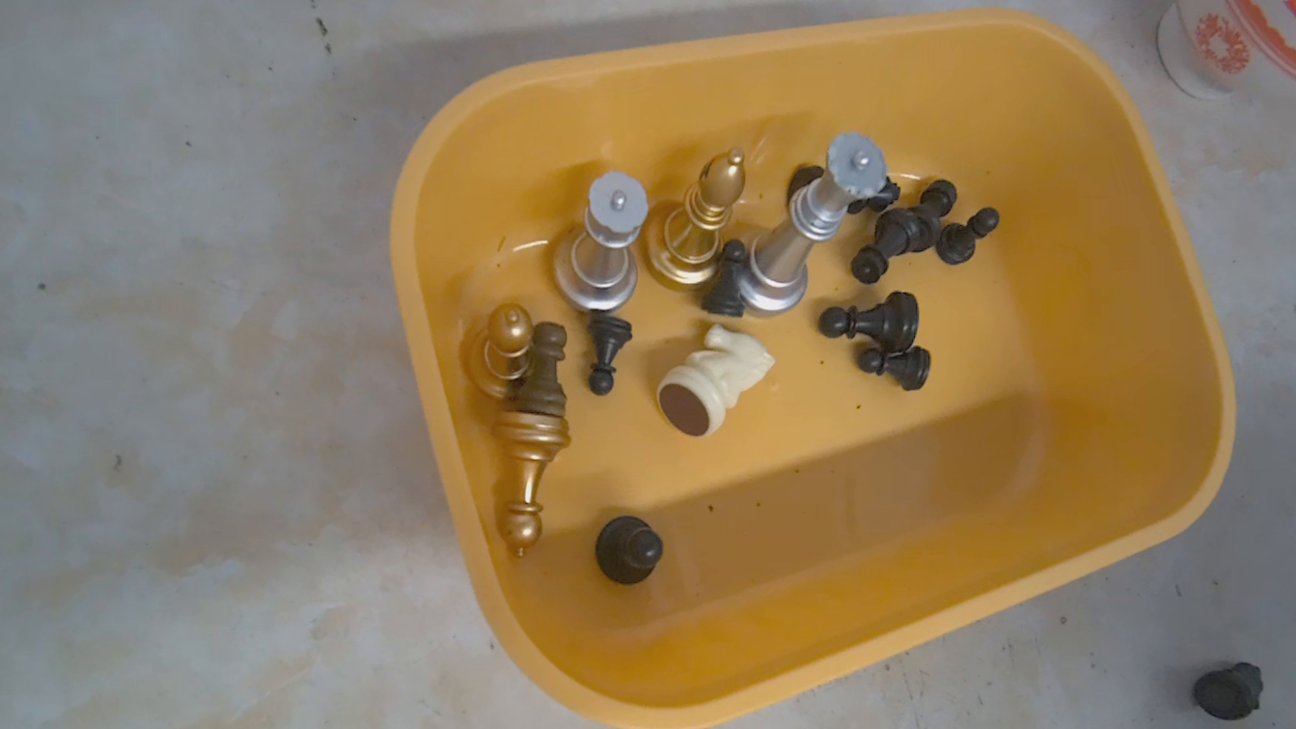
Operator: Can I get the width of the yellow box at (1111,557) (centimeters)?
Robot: Roughly 16.4 cm.
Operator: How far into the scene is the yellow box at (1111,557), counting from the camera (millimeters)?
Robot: Roughly 185 mm.
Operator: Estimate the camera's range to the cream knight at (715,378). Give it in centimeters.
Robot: Roughly 21.6 cm.
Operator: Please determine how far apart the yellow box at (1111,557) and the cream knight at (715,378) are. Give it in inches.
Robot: Roughly 4.8 in.
